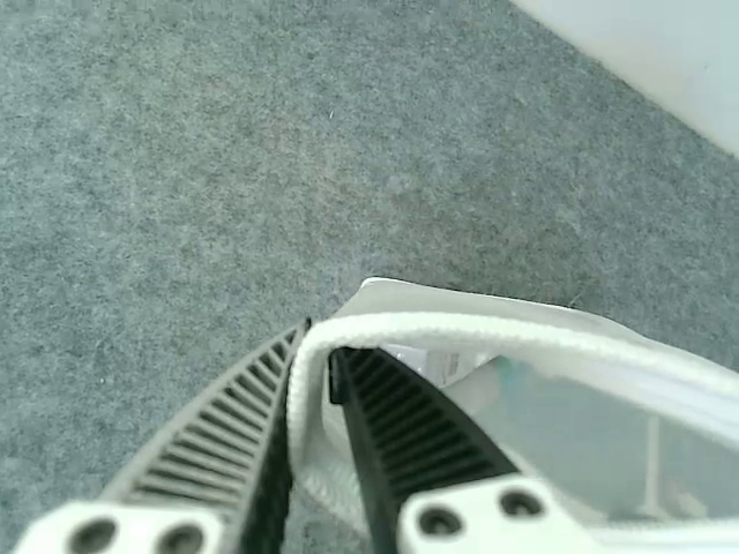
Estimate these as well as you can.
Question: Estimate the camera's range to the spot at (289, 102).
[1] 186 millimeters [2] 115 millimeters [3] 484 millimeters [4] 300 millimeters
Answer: 4

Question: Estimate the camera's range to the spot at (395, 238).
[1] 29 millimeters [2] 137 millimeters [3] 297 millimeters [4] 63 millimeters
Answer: 3

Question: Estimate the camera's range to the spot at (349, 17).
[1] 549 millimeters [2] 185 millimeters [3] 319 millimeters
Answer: 3

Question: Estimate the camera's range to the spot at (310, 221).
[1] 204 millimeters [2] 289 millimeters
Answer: 2

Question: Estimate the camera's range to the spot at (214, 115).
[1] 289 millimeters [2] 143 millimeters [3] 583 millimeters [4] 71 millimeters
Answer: 1

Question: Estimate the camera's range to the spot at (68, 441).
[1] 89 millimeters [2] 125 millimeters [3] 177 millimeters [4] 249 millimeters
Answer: 4

